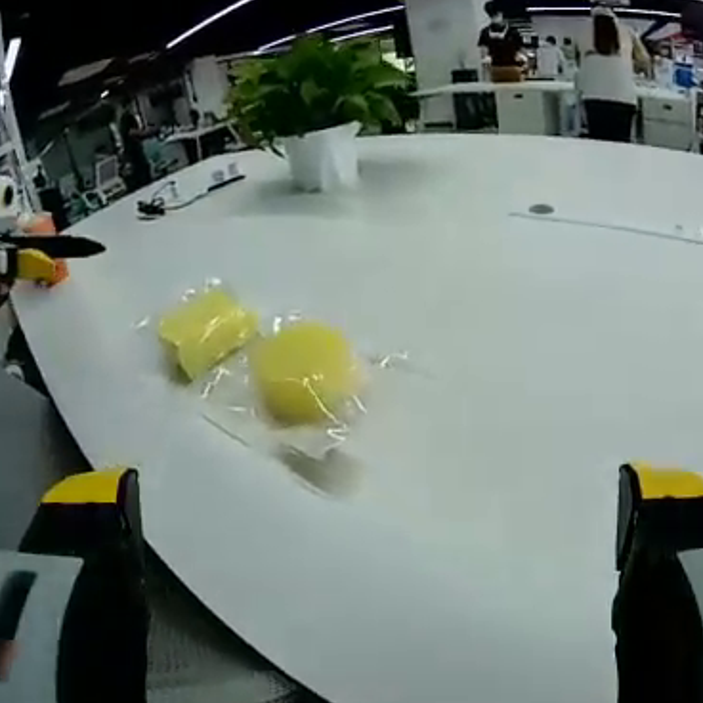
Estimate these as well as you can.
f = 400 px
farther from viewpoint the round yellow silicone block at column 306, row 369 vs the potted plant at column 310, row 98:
potted plant
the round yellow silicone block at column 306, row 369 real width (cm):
7.5
